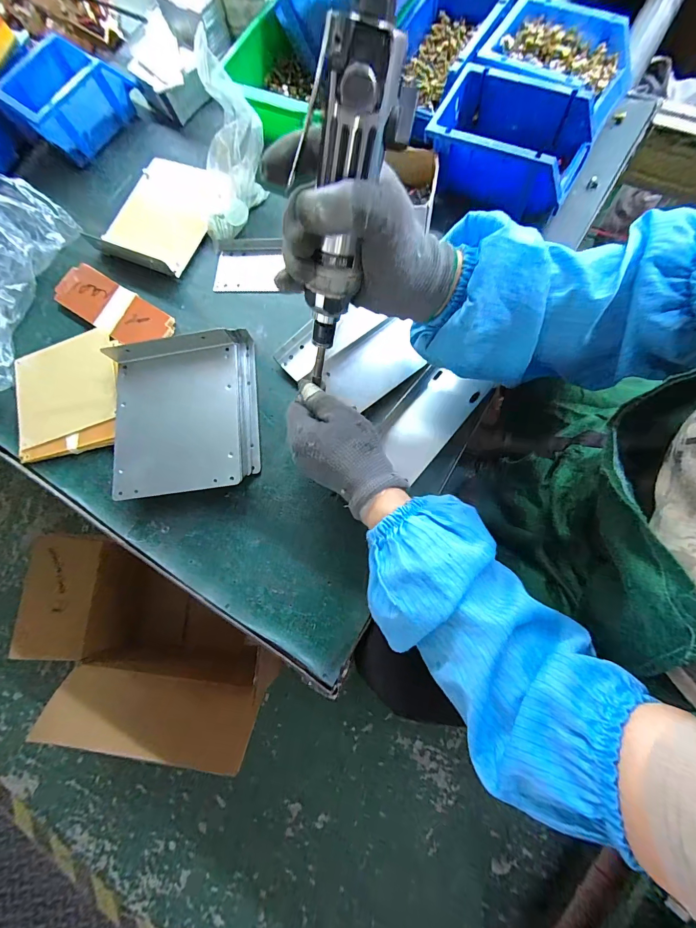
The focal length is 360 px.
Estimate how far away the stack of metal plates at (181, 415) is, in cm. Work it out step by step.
Opposite edges: (181, 334), (181, 493)
Real size ~ 17.4 cm
Apparent size = 493 - 334 = 159 px
Distance from the camera = focal length * real size / apparent size = 360 * 17.4 / 159 = 39.4 cm
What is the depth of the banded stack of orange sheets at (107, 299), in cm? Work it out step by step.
Opposite edges: (66, 273), (169, 336)
Real size ~ 15.4 cm
Apparent size = sqrt((169 - 66)**2 + (336 - 273)**2) = 121 px
Distance from the camera = focal length * real size / apparent size = 360 * 15.4 / 121 = 45.8 cm
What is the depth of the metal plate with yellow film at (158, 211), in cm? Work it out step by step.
Opposite edges: (199, 168), (138, 265)
Real size ~ 15.3 cm
Apparent size = sqrt((199 - 138)**2 + (265 - 168)**2) = 115 px
Distance from the camera = focal length * real size / apparent size = 360 * 15.3 / 115 = 47.9 cm
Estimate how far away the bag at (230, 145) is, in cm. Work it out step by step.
Opposite edges: (201, 24), (219, 240)
Real size ~ 26.4 cm
Apparent size = sqrt((219 - 201)**2 + (240 - 24)**2) = 217 px
Distance from the camera = focal length * real size / apparent size = 360 * 26.4 / 217 = 43.8 cm
